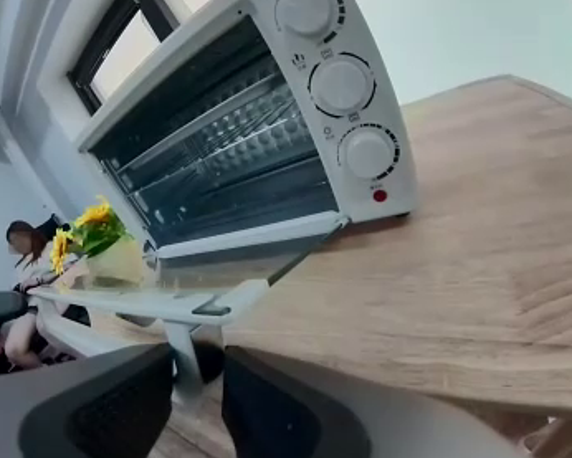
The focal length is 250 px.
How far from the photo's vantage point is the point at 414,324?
18.1 centimetres

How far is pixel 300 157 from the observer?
26.8 cm

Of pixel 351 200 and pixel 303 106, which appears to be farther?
pixel 351 200

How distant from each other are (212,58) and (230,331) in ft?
0.900

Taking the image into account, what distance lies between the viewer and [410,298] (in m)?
0.200

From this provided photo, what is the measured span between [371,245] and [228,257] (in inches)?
7.32

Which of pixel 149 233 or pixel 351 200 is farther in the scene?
pixel 149 233

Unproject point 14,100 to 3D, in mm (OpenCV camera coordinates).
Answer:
(-2037, -1070, 1038)

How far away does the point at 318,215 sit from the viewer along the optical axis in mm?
288

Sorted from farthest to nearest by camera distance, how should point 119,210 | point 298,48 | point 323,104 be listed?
point 119,210
point 323,104
point 298,48

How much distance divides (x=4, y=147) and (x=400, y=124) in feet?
8.565

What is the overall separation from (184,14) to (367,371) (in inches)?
54.28

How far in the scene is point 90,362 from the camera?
0.203 ft

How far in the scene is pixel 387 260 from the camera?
0.244 meters

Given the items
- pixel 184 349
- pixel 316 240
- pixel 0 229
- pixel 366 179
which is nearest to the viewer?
pixel 184 349

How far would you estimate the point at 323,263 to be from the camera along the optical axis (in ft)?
0.896

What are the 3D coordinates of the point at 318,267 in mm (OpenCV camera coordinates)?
(35, 40, 272)

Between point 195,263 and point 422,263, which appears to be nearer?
point 422,263

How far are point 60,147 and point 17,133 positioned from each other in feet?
1.990

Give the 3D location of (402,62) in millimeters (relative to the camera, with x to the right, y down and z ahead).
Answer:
(458, -582, 824)

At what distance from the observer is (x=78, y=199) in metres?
1.524

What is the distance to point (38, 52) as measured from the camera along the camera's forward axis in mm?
764

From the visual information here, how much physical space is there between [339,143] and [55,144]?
200.3 cm
